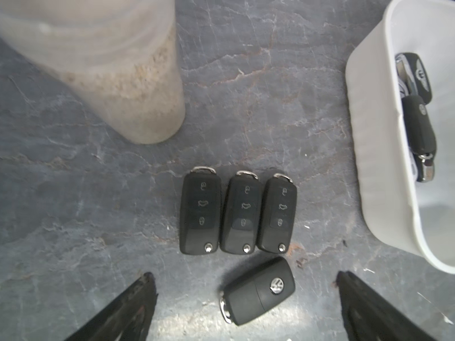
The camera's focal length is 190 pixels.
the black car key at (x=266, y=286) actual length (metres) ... 0.070
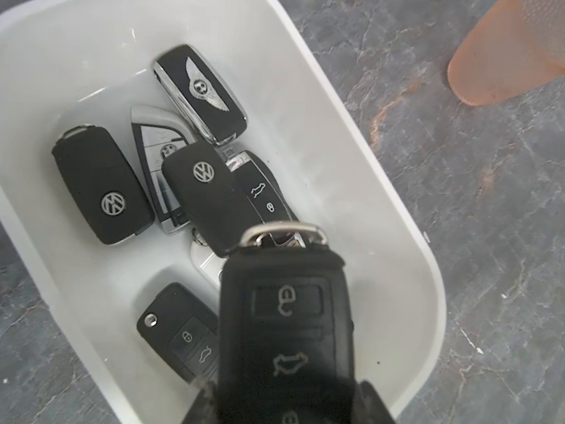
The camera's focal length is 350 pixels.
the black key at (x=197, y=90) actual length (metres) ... 0.067
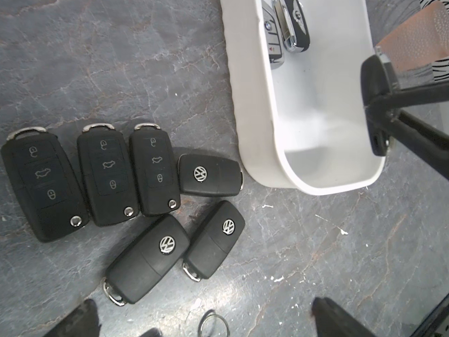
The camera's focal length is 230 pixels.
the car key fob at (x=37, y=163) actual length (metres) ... 0.069
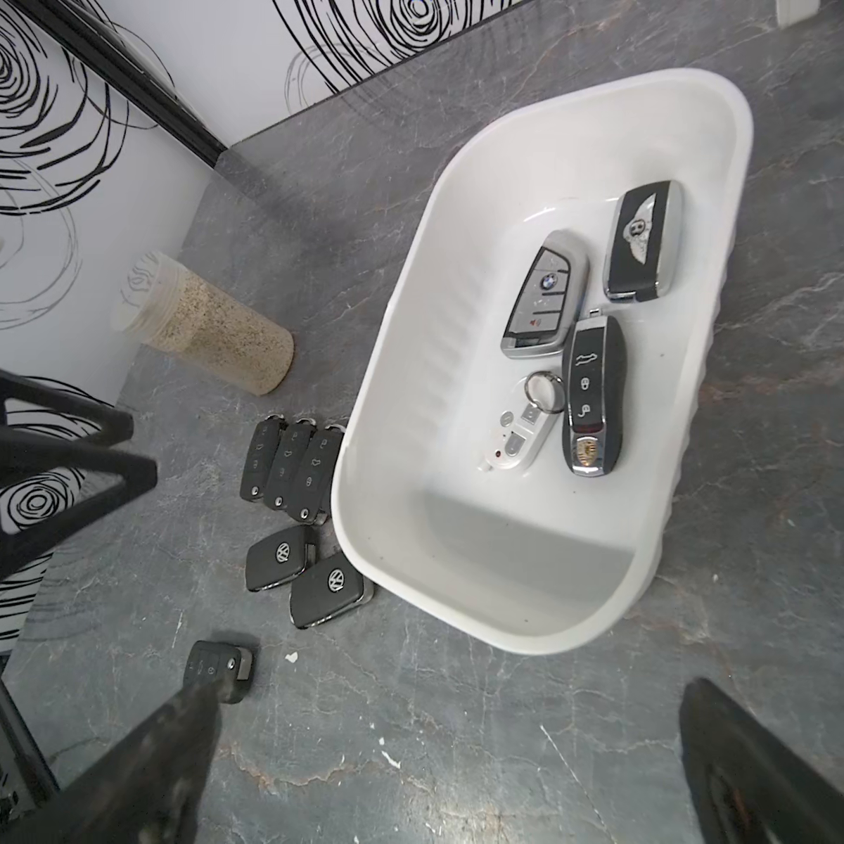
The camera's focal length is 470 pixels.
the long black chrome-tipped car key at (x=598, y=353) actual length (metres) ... 0.081
